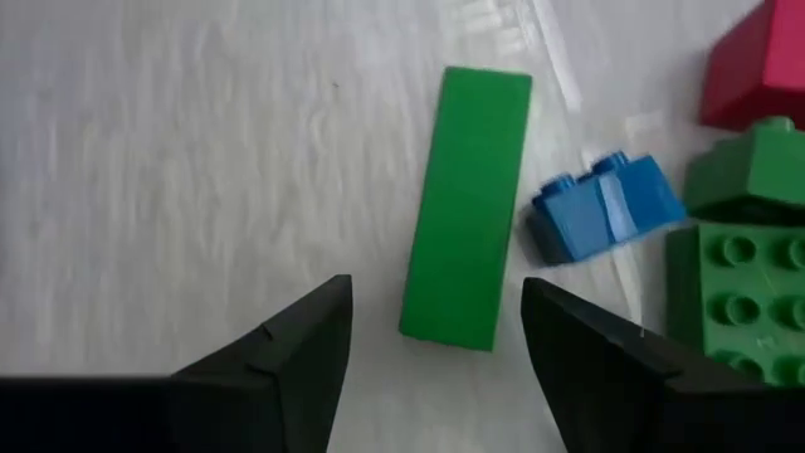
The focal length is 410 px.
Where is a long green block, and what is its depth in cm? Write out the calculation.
Position in the image: (450, 307)
Endpoints: (445, 342), (487, 71)
Size in the image = sqrt((487 - 445)^2 + (342 - 71)^2) = 274 px
Physical size ≈ 8.9 cm
Distance = focal length * physical size / size in the image = 410 * 8.9 / 274 = 13.3 cm
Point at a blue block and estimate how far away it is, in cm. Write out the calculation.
Position in the image: (596, 209)
Endpoints: (588, 174), (617, 244)
Size in the image = sqrt((617 - 588)^2 + (244 - 174)^2) = 76 px
Physical size ≈ 2.0 cm
Distance = focal length * physical size / size in the image = 410 * 2.0 / 76 = 10.8 cm
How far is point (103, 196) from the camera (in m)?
0.17
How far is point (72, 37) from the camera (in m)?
0.18
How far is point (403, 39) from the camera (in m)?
0.16
